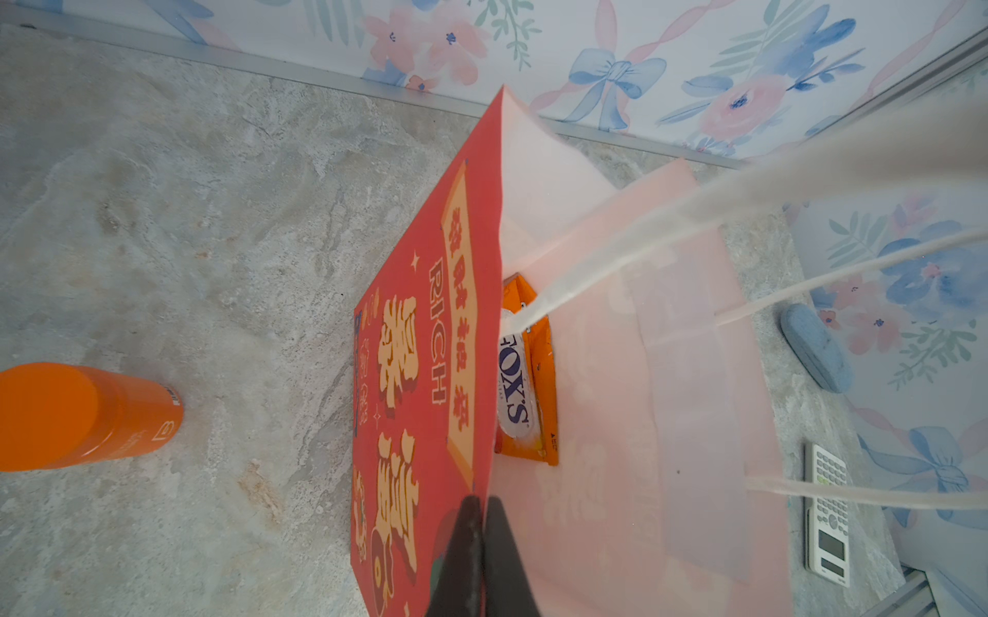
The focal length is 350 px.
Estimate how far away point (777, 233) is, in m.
0.67
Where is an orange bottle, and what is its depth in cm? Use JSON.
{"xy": [80, 417], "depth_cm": 18.0}
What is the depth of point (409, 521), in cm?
13.9
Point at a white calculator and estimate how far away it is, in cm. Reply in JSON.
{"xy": [826, 513], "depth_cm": 51.4}
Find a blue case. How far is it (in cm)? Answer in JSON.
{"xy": [814, 347], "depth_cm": 58.7}
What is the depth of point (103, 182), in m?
0.30
